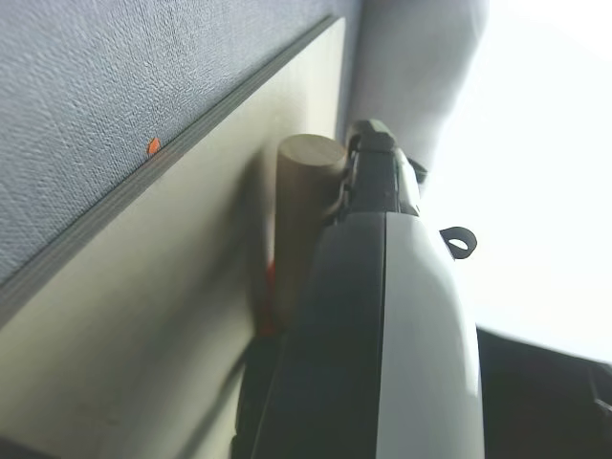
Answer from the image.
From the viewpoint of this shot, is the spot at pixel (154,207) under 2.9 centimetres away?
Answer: no
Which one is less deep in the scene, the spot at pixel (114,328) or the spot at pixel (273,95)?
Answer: the spot at pixel (114,328)
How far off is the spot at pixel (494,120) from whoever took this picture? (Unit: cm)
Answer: about 29.8 centimetres
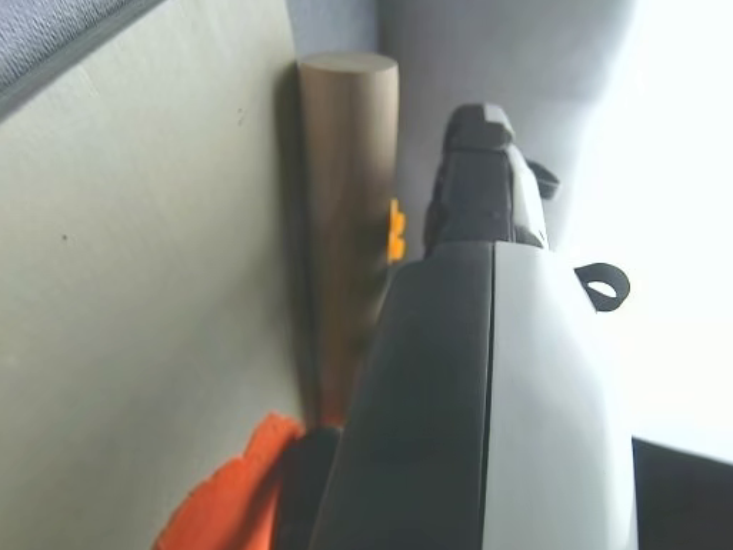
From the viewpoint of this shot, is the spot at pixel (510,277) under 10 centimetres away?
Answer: yes
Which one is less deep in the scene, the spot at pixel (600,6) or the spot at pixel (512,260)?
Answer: the spot at pixel (512,260)
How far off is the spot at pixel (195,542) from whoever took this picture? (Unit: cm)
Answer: about 12.4 centimetres
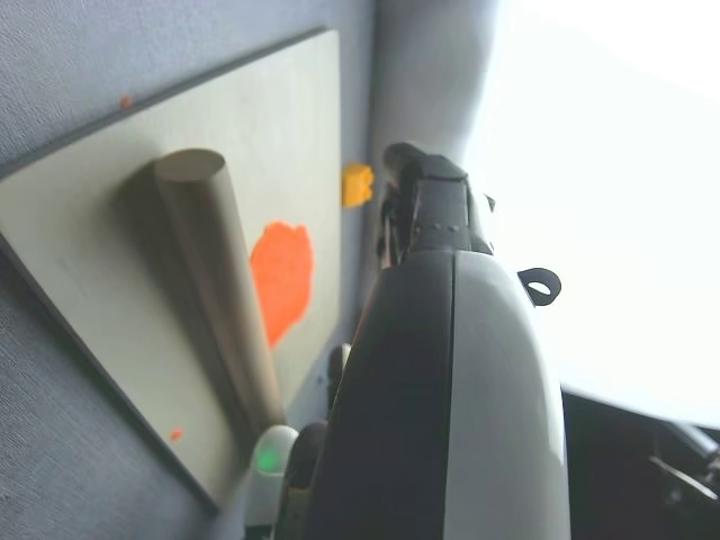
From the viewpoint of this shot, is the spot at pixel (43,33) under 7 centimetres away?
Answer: no
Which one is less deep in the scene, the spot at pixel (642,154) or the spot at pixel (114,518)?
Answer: the spot at pixel (114,518)
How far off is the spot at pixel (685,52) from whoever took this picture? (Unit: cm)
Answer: about 27.9 centimetres
